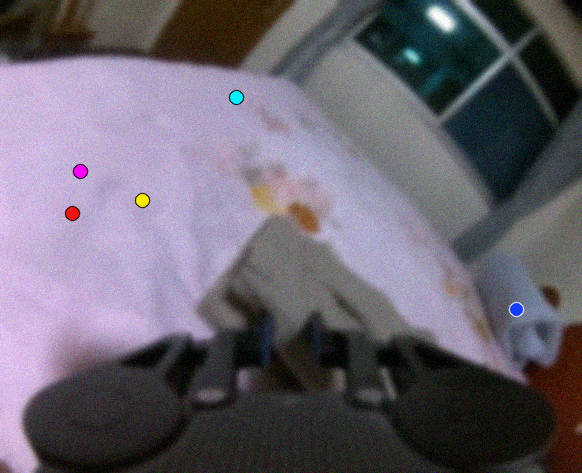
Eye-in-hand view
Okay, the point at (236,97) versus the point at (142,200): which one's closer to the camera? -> the point at (142,200)
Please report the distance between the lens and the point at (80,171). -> ~17.3 centimetres
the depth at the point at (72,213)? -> ~15.0 centimetres
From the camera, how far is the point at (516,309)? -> ~84.3 centimetres
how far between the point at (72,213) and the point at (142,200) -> ~6.8 centimetres
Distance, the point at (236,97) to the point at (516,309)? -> ~126.5 centimetres
